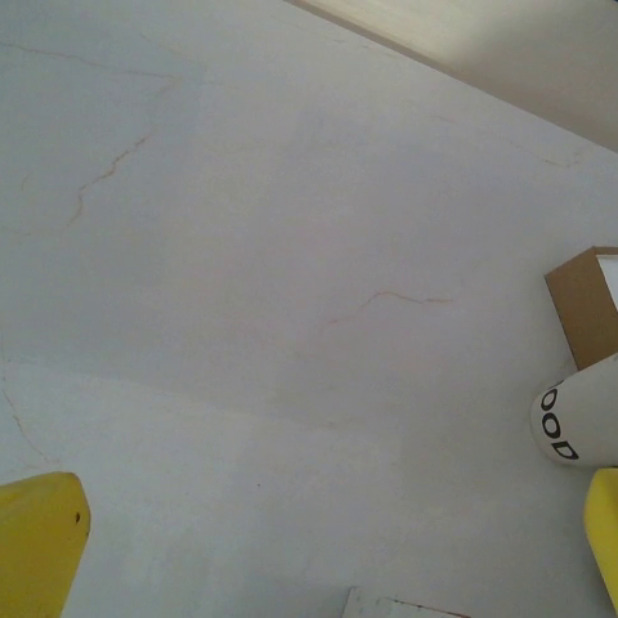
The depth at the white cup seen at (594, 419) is 342 mm.
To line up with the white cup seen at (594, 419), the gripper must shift right.
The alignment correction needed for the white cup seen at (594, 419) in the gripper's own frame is 179 mm right and 144 mm down.
